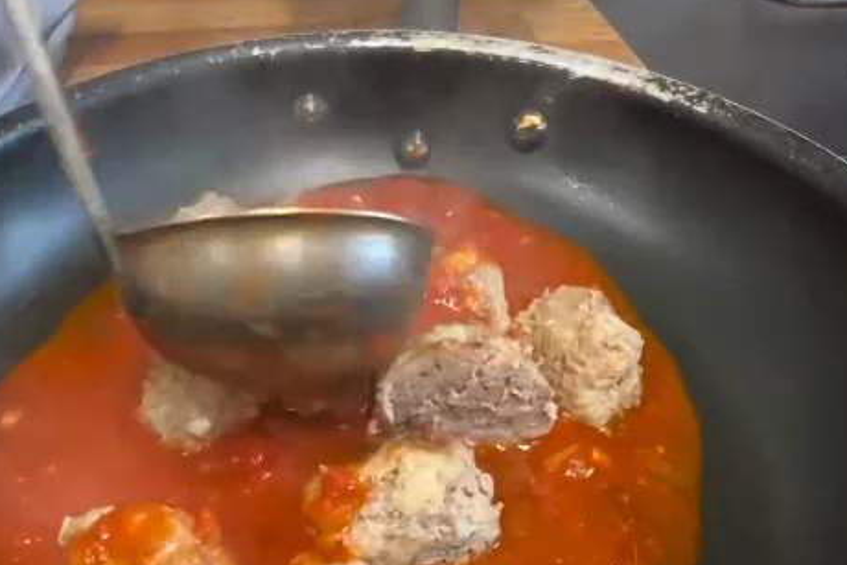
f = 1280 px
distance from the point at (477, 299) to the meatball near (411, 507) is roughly 77 mm
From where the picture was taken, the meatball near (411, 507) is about 314 mm away.
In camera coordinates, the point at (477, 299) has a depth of 364 mm.
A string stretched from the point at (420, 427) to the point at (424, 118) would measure 112 mm.
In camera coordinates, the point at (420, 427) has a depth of 339 mm.
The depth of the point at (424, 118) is 400 mm.
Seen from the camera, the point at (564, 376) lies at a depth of 347 mm.
